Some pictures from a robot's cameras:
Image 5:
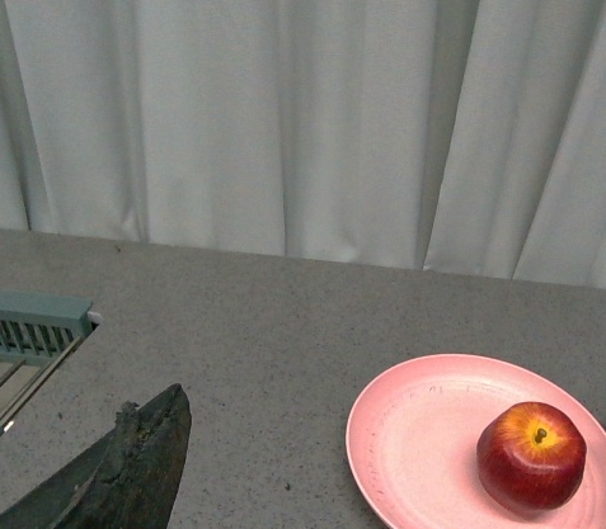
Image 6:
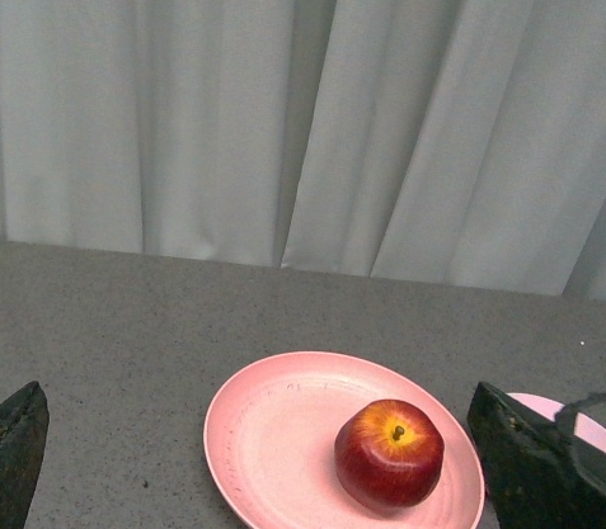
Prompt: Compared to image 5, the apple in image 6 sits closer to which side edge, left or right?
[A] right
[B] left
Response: B

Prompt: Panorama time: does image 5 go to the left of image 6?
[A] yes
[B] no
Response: A

